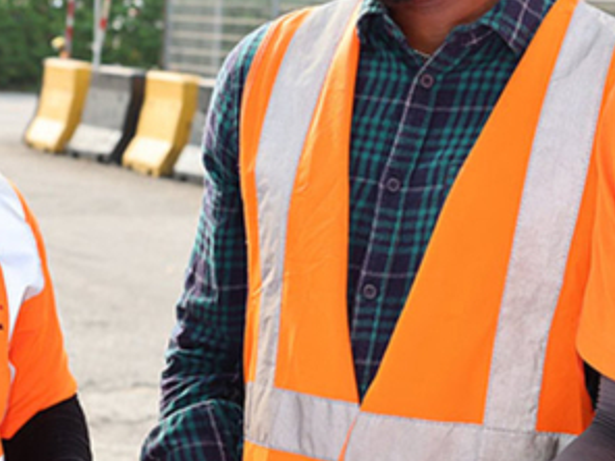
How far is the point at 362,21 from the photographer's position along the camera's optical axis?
2608 mm

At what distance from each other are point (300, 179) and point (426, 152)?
228 mm

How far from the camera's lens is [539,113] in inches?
93.4

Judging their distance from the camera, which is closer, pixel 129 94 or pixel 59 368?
pixel 59 368

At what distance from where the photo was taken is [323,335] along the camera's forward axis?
7.86ft

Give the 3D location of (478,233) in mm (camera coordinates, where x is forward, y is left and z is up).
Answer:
(2334, -282, -5)

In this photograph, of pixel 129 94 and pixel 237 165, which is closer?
pixel 237 165

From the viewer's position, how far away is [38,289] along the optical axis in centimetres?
264

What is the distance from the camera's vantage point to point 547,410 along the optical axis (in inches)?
89.3

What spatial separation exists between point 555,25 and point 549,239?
1.35 ft

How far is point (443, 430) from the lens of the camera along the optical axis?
90.1 inches

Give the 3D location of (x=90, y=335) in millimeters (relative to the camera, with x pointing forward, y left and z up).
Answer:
(8059, 1207, -585)

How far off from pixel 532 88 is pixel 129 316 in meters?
6.36

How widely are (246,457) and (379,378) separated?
1.10 ft

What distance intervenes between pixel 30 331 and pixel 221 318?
34 cm

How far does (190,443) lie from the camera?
8.48ft

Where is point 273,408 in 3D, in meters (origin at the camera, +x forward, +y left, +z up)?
(2.44, 0.06, -0.30)

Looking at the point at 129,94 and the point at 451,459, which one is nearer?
the point at 451,459

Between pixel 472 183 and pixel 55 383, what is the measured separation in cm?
87

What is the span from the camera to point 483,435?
2277 mm

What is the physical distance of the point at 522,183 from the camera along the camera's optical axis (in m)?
2.34
